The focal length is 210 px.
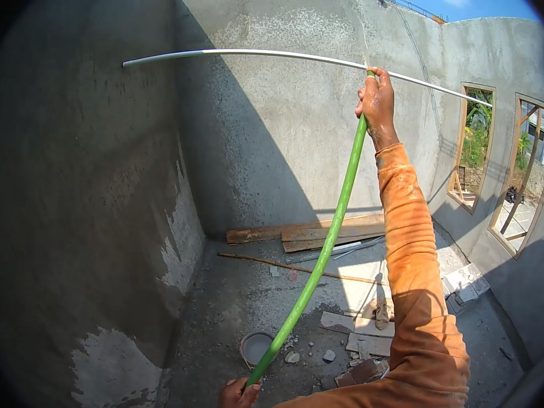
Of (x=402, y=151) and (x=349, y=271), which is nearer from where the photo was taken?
(x=402, y=151)

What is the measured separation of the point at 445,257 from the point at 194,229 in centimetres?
311.6

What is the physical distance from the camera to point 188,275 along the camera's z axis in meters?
1.868

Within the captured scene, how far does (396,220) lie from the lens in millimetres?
315

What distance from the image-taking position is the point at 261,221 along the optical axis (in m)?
2.524

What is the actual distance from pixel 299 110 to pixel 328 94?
366mm

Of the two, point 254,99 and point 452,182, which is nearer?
point 254,99

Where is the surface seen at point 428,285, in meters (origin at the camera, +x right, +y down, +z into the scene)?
(0.227, 0.119, 0.224)

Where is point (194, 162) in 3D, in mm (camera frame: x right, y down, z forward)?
(-827, -447, 2099)

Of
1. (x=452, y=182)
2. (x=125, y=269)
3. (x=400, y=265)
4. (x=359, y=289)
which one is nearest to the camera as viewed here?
(x=400, y=265)

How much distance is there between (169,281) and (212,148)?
1363mm

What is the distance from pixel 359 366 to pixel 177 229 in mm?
1937

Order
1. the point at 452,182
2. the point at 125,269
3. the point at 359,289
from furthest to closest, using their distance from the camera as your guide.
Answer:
the point at 452,182
the point at 359,289
the point at 125,269

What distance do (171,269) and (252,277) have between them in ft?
2.922

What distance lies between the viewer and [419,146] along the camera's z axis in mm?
2214

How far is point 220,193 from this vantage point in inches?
90.48

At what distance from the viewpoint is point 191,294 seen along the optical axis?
1856mm

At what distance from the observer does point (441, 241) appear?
2.260m

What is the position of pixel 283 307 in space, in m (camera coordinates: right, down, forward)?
(0.095, 0.934, 1.722)

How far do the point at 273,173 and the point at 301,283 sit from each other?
1.186 meters

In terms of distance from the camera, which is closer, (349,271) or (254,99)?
(254,99)

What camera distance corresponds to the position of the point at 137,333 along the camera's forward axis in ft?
3.006

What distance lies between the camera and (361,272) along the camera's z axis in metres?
2.042
